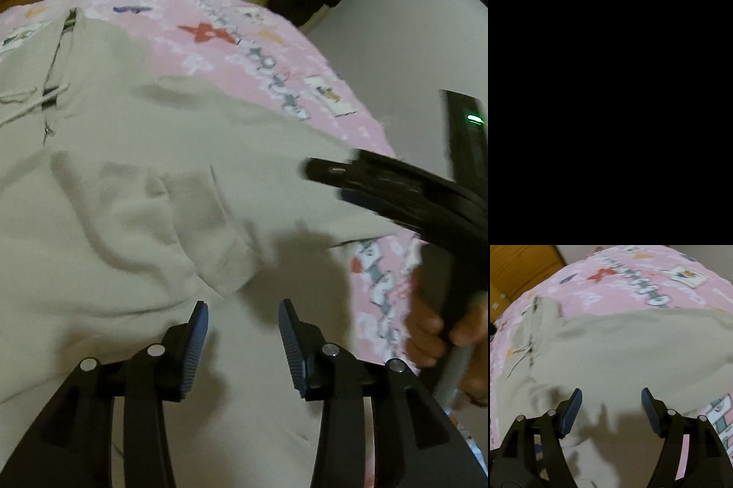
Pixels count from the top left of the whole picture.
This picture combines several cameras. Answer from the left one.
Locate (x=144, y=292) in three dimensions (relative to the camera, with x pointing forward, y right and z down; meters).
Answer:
(0.160, -0.075, 0.036)

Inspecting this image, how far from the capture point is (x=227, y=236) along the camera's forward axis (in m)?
0.213

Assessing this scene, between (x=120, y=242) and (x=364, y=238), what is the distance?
33.4cm

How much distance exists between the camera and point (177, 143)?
22.4 cm

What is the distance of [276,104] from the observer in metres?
0.364

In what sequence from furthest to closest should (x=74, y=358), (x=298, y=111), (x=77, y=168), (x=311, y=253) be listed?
1. (x=298, y=111)
2. (x=311, y=253)
3. (x=77, y=168)
4. (x=74, y=358)

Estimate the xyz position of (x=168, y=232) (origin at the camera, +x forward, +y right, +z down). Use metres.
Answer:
(0.184, -0.061, -0.010)

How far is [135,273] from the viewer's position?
0.531 feet

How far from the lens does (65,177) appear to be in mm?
150

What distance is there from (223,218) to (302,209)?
0.373ft

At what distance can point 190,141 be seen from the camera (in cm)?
23.3

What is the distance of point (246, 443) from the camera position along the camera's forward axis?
0.155 metres

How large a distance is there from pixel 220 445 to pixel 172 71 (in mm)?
462

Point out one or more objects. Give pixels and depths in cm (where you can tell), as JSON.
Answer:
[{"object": "beige hoodie", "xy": [96, 210], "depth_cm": 15.4}, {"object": "pink patterned bed cover", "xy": [276, 67], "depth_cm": 43.6}, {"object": "pale wall", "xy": [408, 45]}, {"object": "sleeve cuff", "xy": [224, 263], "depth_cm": 20.3}]

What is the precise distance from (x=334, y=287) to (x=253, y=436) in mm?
193

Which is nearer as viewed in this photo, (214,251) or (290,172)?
(214,251)

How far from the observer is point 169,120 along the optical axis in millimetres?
229

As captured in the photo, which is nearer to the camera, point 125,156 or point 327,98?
point 125,156
